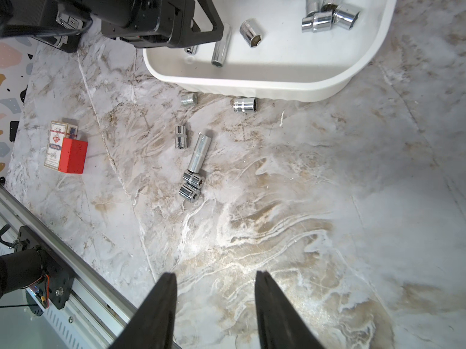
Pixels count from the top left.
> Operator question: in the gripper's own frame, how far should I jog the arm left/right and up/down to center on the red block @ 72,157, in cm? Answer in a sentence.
Go 26.6 centimeters left and 6.4 centimeters down.
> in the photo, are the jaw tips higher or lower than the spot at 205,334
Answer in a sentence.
The jaw tips are higher in the photo.
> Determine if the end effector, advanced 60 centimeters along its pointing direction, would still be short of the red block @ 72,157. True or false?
false
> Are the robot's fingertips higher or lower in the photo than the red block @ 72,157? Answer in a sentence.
In the photo, the robot's fingertips appear lower than the red block @ 72,157.
